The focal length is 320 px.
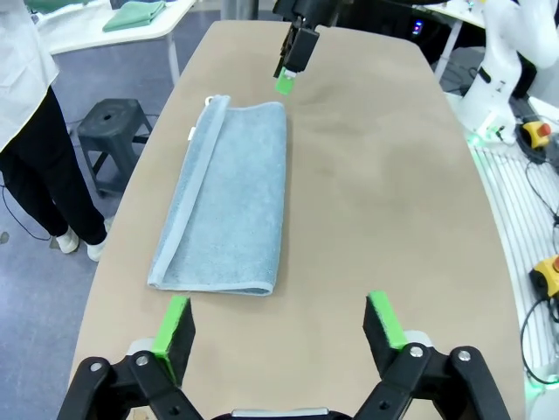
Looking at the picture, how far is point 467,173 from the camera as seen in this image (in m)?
0.50

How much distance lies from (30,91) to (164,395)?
868 millimetres

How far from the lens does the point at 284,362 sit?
327mm

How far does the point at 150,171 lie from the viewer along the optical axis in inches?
18.37

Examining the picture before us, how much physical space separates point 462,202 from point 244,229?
35.4 centimetres

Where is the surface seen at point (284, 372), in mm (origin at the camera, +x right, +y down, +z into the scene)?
(6, 173, 321)

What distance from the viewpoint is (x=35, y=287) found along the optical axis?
1.20 m

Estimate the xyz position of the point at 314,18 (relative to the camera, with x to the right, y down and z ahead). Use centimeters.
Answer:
(4.9, -27.3, 38.1)

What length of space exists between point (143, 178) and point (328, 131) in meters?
0.32

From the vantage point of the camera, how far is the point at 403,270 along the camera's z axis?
1.297ft

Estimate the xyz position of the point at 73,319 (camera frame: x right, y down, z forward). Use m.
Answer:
(-0.911, 0.464, 1.149)

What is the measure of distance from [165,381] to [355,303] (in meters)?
0.32

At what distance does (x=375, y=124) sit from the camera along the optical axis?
55.2 cm

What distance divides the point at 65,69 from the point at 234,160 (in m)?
2.87

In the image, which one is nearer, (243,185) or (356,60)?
(243,185)

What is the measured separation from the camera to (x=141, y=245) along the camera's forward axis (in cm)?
39.6

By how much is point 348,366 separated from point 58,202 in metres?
1.09

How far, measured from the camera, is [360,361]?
1.081ft

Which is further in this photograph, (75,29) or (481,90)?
(75,29)

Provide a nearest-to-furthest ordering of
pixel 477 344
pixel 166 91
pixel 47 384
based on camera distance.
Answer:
pixel 477 344 < pixel 47 384 < pixel 166 91

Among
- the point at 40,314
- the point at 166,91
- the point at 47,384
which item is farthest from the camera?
the point at 166,91

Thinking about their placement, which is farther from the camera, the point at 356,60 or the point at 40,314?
the point at 40,314

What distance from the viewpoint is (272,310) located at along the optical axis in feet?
1.18
